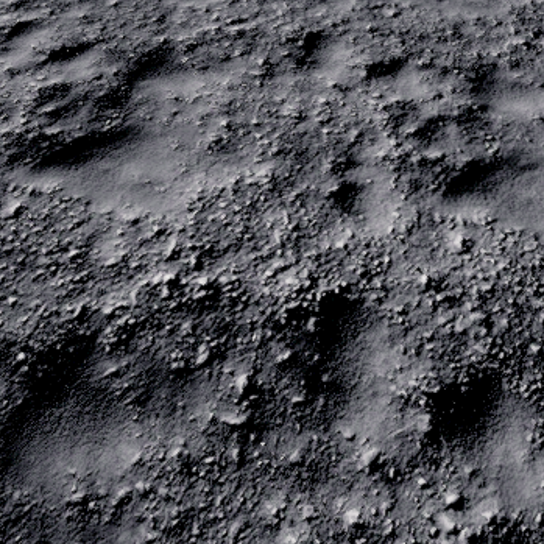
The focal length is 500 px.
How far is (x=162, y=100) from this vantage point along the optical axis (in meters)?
5.52

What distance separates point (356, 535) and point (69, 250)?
3.00 meters

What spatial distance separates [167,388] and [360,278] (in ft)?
5.99

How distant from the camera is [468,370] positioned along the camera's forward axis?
4.11 metres

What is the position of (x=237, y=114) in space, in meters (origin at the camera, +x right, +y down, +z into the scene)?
(-0.40, -1.80, 5.48)

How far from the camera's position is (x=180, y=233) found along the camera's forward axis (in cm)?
449

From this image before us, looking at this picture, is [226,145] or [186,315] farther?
[226,145]

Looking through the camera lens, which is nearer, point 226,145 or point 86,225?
point 86,225

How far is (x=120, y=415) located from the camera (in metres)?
3.66

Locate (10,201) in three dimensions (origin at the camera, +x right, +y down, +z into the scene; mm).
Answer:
(-2550, -672, 4502)

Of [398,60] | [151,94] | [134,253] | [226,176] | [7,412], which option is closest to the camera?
[7,412]

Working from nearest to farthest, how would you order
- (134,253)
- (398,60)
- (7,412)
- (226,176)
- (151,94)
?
1. (7,412)
2. (134,253)
3. (226,176)
4. (151,94)
5. (398,60)

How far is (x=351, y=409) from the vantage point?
3878 mm

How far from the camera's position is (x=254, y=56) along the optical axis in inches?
242

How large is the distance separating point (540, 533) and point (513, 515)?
157mm

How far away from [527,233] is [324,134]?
2099 mm

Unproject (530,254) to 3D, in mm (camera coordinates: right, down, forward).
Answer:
(2198, -201, 4732)

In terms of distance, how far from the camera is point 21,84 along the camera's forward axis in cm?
549

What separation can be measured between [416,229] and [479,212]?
0.67 metres

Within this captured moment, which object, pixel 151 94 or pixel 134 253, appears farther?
pixel 151 94

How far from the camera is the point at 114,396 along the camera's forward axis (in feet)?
12.2

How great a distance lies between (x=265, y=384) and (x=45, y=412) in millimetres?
1595

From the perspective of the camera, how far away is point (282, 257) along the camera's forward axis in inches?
175
